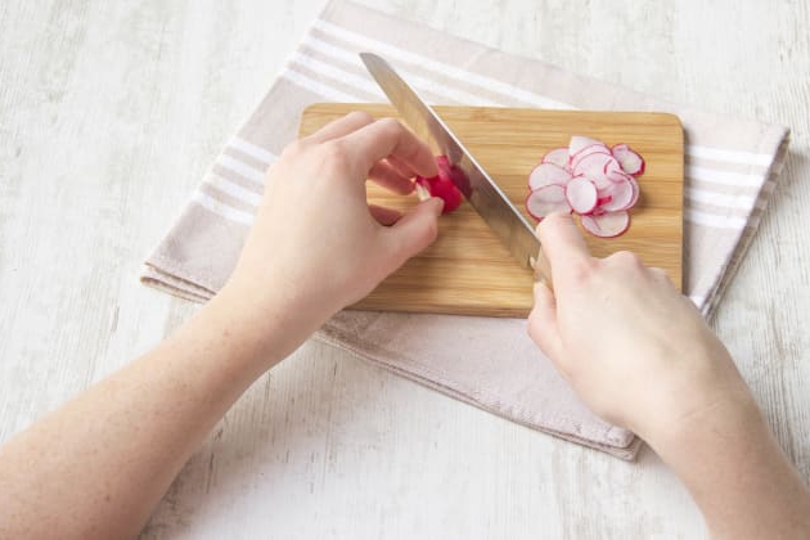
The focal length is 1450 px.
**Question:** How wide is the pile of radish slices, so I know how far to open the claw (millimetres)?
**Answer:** 66

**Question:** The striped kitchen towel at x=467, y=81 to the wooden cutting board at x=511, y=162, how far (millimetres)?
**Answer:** 82

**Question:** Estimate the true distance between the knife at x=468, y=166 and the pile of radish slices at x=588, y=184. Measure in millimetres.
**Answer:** 74

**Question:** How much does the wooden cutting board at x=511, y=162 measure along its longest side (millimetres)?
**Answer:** 218

